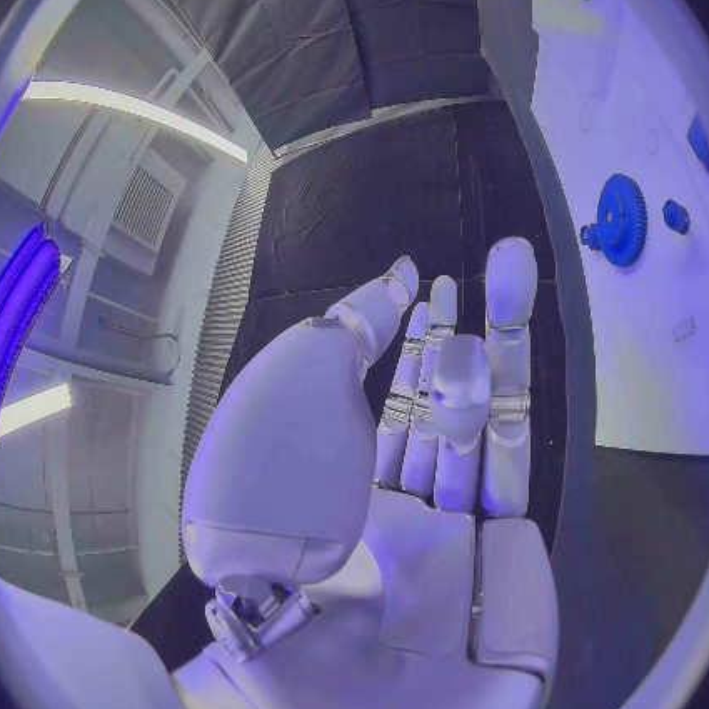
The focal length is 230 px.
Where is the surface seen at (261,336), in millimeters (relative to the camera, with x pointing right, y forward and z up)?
(-454, 1047, 72)

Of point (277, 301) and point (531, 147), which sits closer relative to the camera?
point (531, 147)

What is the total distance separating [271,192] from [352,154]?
0.582 meters

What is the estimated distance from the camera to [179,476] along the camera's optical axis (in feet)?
4.009

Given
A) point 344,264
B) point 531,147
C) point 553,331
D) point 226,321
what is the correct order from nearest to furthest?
point 531,147 → point 553,331 → point 344,264 → point 226,321

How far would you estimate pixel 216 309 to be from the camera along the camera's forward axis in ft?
4.196

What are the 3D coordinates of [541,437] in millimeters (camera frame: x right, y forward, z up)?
(545, 510, -194)

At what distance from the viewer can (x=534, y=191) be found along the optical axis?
60.2 cm

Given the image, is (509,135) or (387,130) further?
(387,130)

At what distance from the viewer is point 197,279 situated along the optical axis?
1.423 metres

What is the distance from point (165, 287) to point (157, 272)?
0.576 feet

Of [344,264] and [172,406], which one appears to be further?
[172,406]

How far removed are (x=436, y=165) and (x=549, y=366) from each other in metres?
0.755

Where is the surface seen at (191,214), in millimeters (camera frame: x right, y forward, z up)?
(-1485, 1598, 1020)

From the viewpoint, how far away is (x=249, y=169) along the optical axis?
149.2 cm

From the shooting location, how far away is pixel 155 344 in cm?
153.2

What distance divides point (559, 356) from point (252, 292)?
1352 millimetres

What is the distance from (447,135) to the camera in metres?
0.791

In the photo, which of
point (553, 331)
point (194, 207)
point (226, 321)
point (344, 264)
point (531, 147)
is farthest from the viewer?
point (194, 207)

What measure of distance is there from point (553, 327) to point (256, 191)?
1760 mm

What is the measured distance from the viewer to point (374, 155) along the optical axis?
3.092ft

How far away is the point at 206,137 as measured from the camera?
1181 millimetres

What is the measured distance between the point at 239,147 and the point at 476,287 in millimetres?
2084
